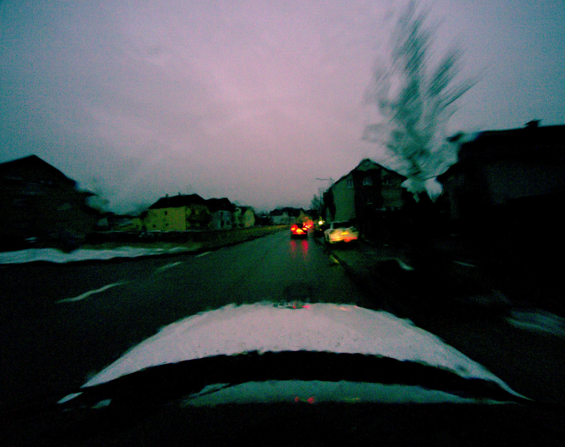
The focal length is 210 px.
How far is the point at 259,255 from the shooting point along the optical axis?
10.3 meters

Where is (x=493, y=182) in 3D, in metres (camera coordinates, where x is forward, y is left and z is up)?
(12.45, -12.19, 2.29)

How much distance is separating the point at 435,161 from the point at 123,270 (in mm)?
9412

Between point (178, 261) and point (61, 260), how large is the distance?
4578 mm

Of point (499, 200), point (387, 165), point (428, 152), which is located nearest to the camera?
point (428, 152)

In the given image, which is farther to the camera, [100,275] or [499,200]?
[499,200]

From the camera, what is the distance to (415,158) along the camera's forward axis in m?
4.70

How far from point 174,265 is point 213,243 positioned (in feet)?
20.4

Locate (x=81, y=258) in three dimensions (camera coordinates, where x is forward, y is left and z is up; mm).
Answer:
(8945, 8674, -1514)

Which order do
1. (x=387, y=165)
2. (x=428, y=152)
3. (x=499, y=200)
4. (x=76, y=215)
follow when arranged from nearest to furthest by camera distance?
(x=428, y=152) → (x=387, y=165) → (x=499, y=200) → (x=76, y=215)

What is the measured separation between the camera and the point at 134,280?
586 cm

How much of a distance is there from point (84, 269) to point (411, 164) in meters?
10.3

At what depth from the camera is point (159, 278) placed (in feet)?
19.6

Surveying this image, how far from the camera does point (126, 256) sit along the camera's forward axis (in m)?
9.35

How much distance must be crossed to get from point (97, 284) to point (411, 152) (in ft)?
26.6

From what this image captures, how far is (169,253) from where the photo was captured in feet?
33.6

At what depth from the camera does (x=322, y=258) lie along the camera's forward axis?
9.58m

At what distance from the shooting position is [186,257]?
32.2 ft

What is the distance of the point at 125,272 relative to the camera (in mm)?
6787

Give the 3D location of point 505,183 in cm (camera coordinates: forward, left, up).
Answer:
(1169, -1211, 212)

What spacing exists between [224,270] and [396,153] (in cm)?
591

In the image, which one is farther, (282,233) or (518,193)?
(282,233)

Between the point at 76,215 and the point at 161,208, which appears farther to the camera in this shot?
the point at 161,208
